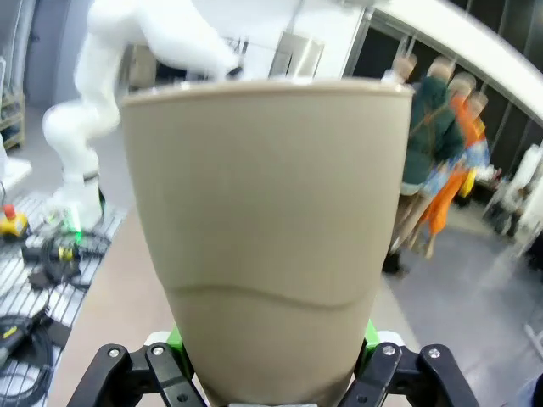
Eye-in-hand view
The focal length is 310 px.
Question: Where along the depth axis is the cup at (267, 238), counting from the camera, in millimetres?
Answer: roughly 65mm

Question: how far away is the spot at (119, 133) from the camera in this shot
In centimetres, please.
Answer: roughly 342cm

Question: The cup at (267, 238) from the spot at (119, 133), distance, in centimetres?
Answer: roughly 399cm

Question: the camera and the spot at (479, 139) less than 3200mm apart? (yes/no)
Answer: yes

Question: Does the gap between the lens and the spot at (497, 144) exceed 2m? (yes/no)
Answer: yes

